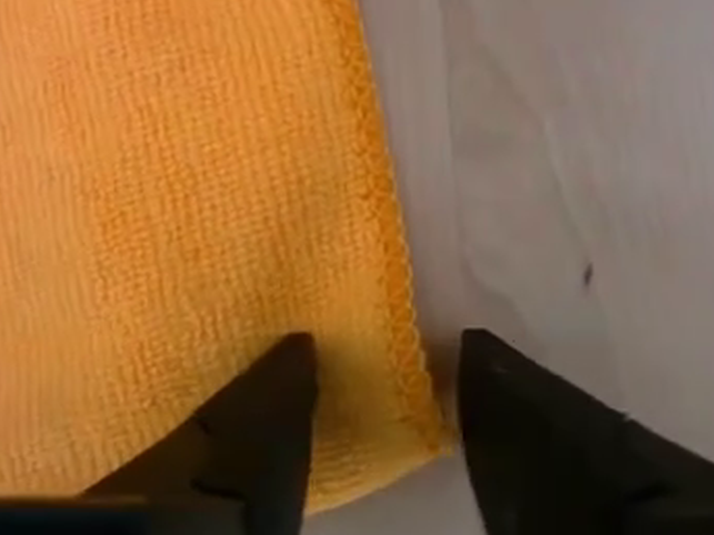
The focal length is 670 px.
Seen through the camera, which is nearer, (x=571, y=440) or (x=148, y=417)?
(x=571, y=440)

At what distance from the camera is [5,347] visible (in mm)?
99

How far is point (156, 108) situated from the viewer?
0.10 m

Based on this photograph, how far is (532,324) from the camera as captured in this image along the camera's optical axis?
96 millimetres

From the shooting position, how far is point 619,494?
0.201 ft

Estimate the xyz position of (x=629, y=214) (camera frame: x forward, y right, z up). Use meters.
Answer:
(0.095, 0.038, 0.007)

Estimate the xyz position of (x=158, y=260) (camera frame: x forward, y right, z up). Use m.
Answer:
(0.098, -0.029, 0.001)

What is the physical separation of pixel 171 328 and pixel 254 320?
0.041 feet

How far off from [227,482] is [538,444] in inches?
1.36

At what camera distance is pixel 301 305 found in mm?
99

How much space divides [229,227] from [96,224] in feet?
0.07

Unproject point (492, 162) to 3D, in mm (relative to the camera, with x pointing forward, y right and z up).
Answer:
(96, 19, 15)

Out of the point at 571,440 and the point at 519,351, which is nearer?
the point at 571,440

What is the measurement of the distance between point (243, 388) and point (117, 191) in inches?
1.47

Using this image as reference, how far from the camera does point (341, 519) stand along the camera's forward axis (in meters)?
0.10

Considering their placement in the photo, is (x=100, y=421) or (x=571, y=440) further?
(x=100, y=421)

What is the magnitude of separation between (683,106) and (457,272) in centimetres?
3.9

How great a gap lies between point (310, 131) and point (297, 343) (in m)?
0.03

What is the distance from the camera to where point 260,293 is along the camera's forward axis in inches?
3.88

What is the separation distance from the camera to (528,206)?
0.10 m

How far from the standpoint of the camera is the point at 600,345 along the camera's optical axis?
0.312ft
